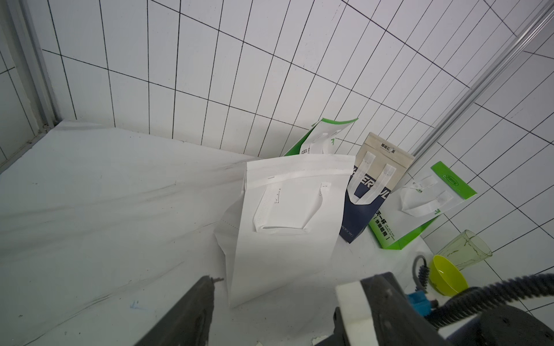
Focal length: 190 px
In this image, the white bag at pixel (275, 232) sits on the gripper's left.
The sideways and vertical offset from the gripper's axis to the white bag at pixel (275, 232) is 2 cm to the left and 14 cm down.
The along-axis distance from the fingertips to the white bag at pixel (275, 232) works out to 18 cm.
